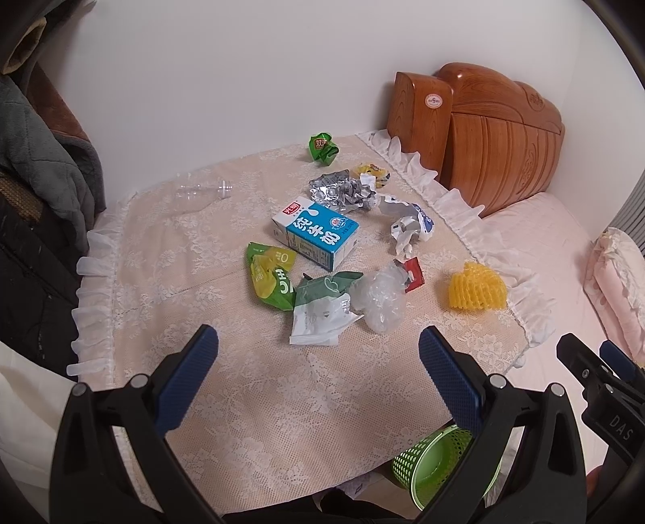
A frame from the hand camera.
what's the real distance the spot at pixel (285, 141) to the spot at pixel (321, 169)
(Unit: centimetres) Just the number. 12.7
i need the depth for the spot at pixel (285, 141)
(Unit: centimetres) Just the number. 51.3
does the camera sit more than 20 centimeters from the spot at pixel (227, 350)
Yes or no? Yes
Need depth of the spot at pixel (436, 211) from the camera. (Unit: centimetres) Just the number. 40.6
